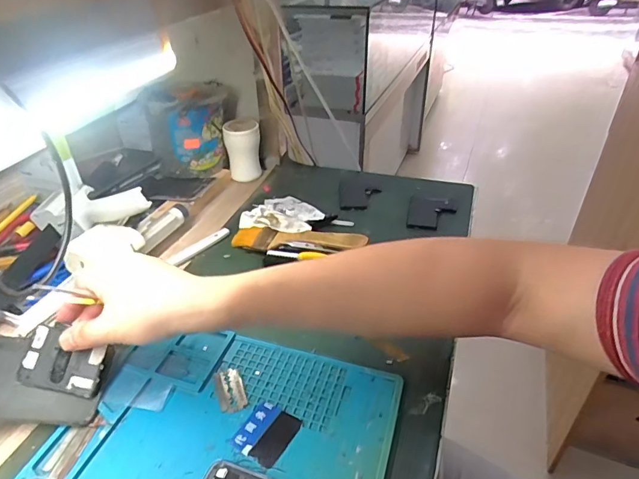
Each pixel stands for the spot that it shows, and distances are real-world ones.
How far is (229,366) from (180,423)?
6.3 centimetres

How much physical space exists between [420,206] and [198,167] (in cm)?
32.1

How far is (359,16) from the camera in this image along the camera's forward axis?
111.6 centimetres

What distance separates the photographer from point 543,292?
298mm

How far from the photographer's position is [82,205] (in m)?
0.50

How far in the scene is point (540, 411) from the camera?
3.602ft

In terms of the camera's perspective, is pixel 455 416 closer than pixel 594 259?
No

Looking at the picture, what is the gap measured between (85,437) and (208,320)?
141mm

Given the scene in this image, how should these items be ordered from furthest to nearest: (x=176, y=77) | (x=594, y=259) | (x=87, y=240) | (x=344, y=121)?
(x=344, y=121) > (x=176, y=77) > (x=87, y=240) > (x=594, y=259)

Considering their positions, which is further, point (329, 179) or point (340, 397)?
point (329, 179)

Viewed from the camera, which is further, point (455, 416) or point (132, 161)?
point (455, 416)

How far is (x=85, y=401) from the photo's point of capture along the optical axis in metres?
0.35

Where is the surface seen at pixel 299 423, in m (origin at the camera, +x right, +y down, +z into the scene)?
(-0.016, 0.145, 0.346)

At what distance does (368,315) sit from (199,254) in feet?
0.91

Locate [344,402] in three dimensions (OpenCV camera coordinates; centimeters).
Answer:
(2.0, 13.2, 35.8)

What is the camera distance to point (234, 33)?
615 mm

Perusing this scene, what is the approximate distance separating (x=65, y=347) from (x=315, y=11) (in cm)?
108.0

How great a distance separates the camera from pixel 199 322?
31.3 cm

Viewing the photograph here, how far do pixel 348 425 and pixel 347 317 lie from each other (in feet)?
0.29

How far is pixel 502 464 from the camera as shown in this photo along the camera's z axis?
1083 millimetres

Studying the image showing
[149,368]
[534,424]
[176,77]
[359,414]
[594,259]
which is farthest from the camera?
[534,424]

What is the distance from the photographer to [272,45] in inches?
23.95

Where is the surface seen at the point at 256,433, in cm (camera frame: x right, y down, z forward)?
(-4.9, 14.9, 33.7)
